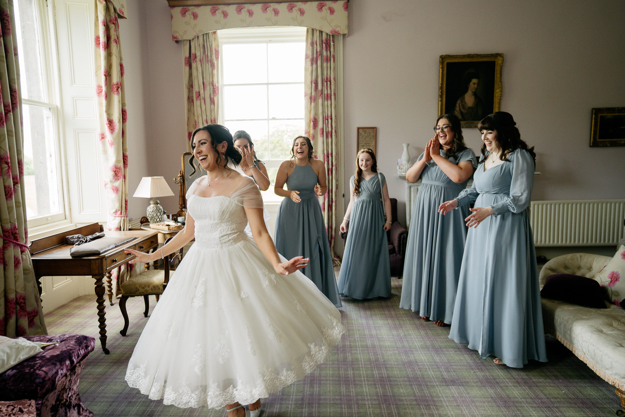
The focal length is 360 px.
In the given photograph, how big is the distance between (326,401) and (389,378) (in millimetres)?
456

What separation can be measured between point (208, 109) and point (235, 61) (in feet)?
2.66

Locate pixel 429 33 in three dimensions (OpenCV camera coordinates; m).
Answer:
(1.54, -2.30, 4.79)

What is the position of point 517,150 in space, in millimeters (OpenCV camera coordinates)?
(1258, -354, 2229)

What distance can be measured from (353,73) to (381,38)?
566 mm

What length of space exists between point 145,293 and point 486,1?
206 inches

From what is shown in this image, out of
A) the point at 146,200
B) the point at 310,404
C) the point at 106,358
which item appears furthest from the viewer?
the point at 146,200

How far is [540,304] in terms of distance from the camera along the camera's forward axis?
2.31 metres

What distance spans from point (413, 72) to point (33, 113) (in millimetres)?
4311

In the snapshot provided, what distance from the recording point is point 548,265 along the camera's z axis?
9.74ft

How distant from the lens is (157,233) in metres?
3.51

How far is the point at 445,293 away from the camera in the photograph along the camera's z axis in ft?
9.69

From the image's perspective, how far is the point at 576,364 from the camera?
7.76 ft

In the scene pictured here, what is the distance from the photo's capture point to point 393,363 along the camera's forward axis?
2.44 metres

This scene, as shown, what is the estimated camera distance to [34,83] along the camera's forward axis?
343cm

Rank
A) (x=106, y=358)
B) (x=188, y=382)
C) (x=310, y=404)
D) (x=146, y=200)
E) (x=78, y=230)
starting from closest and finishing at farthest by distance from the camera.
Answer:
(x=188, y=382) → (x=310, y=404) → (x=106, y=358) → (x=78, y=230) → (x=146, y=200)

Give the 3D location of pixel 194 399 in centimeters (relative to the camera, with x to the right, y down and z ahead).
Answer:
(-45, 73, 140)

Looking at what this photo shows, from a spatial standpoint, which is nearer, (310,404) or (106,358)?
(310,404)

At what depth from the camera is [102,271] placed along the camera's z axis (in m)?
2.51

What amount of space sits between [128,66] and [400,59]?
343cm

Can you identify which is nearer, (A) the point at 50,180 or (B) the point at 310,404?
(B) the point at 310,404

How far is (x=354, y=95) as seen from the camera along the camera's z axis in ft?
16.2

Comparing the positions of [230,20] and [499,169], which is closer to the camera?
[499,169]
